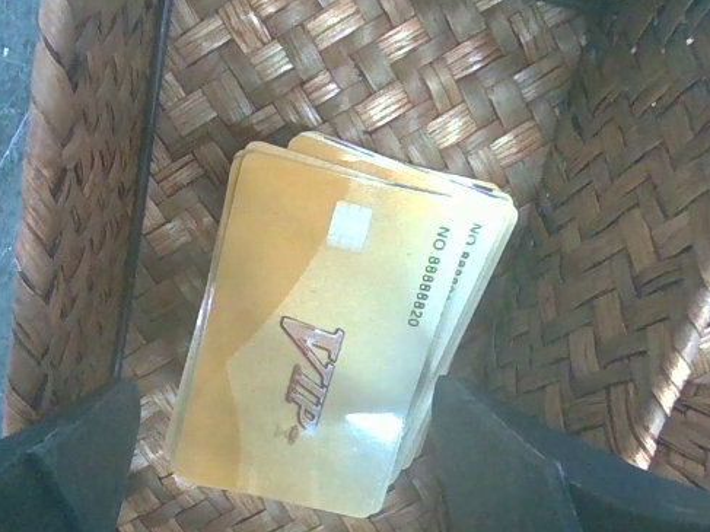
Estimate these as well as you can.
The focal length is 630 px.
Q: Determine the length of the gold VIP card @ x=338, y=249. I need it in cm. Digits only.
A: 8.8
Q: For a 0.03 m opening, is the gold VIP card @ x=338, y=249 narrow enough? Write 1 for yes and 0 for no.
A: 0
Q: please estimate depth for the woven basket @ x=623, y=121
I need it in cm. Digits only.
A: 13.9
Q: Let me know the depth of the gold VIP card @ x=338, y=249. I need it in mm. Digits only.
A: 152
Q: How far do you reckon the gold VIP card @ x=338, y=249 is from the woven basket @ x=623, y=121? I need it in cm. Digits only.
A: 6.9
